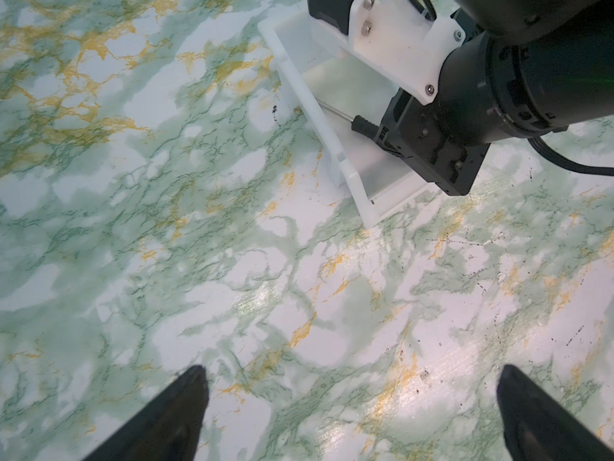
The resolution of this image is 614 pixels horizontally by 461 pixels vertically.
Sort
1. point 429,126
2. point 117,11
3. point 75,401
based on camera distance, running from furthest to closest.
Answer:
point 117,11 → point 75,401 → point 429,126

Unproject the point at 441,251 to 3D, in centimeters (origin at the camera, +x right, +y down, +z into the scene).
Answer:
(14.1, 2.0, 29.4)

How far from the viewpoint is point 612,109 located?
0.10 metres

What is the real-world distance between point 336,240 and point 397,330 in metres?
0.10

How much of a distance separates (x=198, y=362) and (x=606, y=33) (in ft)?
1.13

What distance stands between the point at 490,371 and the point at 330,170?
248 millimetres

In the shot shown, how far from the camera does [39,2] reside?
1.108 feet

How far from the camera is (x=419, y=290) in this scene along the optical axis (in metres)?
0.29

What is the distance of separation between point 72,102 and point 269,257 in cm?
24.6

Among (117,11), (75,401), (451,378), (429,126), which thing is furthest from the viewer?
(117,11)

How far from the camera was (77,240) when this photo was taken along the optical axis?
31.8 cm

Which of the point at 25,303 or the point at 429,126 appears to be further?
the point at 25,303

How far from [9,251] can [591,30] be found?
444mm

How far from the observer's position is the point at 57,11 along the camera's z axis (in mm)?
336

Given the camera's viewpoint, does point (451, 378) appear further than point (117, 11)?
No

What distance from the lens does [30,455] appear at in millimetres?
307

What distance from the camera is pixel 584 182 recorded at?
0.950 ft

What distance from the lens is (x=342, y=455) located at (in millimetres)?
288

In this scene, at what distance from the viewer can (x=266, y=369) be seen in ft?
0.98

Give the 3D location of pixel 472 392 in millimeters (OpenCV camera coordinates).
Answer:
(164, 149, 284)

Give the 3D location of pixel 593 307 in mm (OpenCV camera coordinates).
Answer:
(303, 77, 281)

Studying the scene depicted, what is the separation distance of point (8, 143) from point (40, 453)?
0.869 ft
